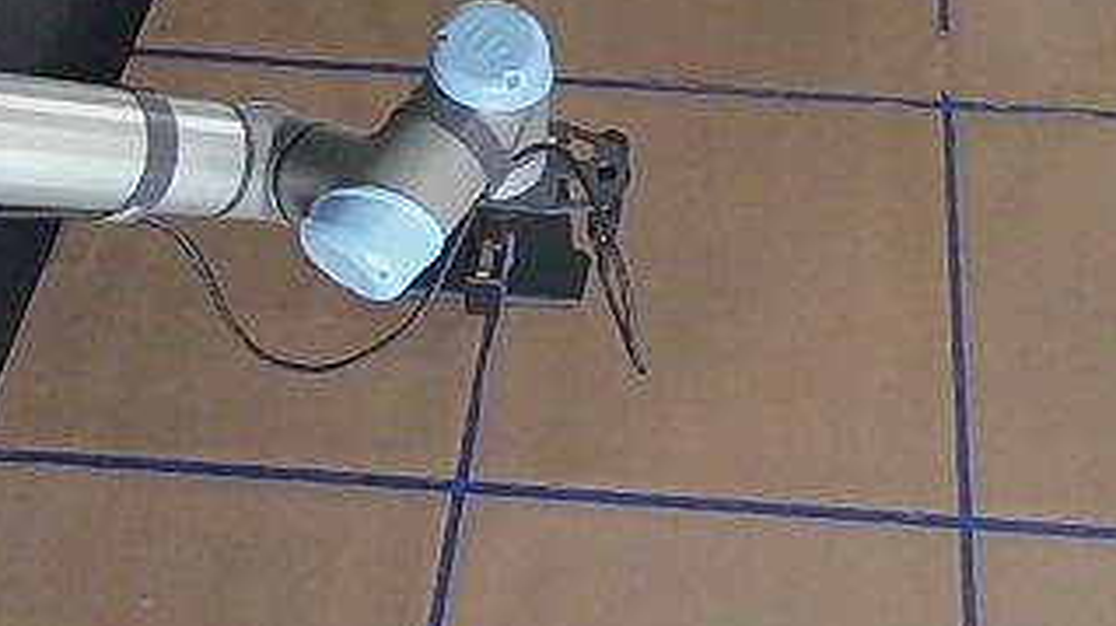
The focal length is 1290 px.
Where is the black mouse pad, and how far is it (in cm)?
(509, 257), 99.3 cm
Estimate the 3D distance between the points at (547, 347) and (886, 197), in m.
0.335
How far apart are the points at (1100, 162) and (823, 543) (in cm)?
44.7
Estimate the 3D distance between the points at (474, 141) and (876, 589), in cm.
47.1
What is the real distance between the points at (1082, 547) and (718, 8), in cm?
60.7
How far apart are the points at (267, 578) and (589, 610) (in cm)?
24.7
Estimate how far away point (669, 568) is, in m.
0.985
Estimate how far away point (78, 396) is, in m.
1.065
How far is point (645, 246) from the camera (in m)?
1.146
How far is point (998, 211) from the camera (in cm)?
116.9
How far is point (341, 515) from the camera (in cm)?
101.0
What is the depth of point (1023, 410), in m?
1.059
